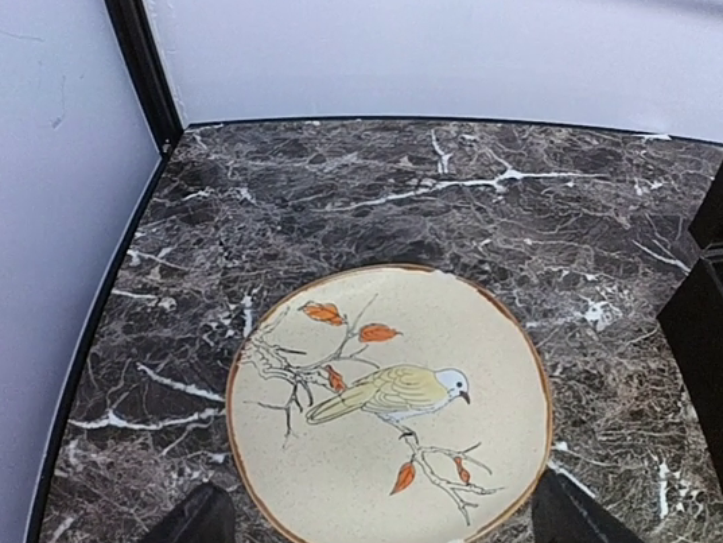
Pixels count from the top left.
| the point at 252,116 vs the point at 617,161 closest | the point at 617,161 |
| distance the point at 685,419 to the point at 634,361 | 6.0 cm |
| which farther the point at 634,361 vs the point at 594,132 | the point at 594,132 |
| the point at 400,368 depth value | 29.7 cm |
